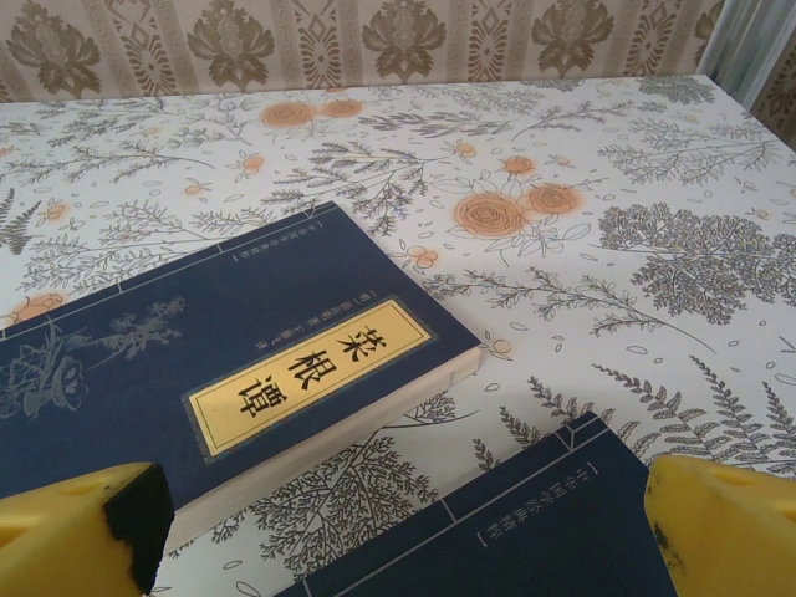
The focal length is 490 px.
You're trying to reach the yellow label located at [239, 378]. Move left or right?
left
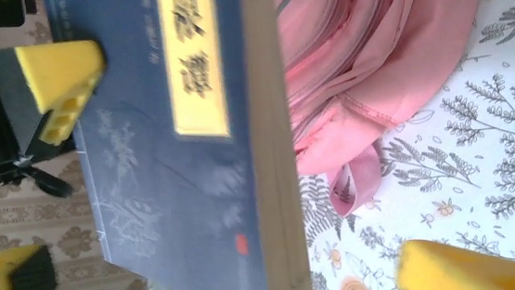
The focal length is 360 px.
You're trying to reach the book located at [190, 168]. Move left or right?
left
